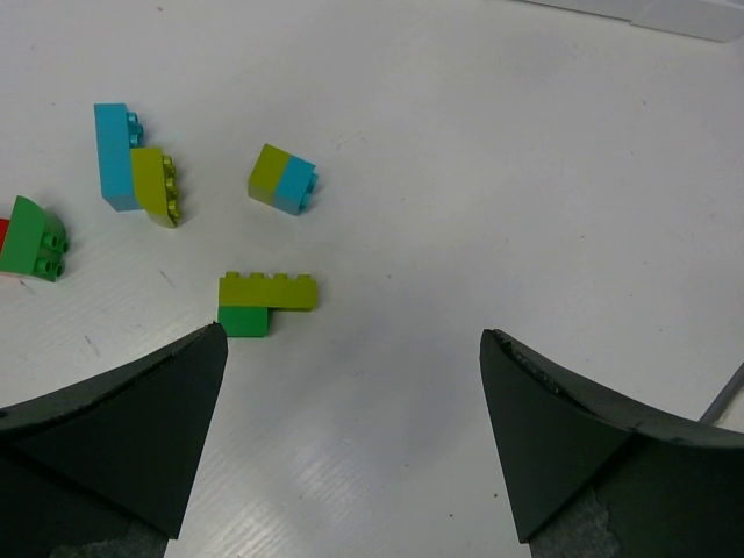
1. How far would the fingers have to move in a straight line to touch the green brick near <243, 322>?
About 6.5 inches.
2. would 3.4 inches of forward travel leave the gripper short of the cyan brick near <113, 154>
Yes.
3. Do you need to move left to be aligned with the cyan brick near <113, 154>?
Yes.
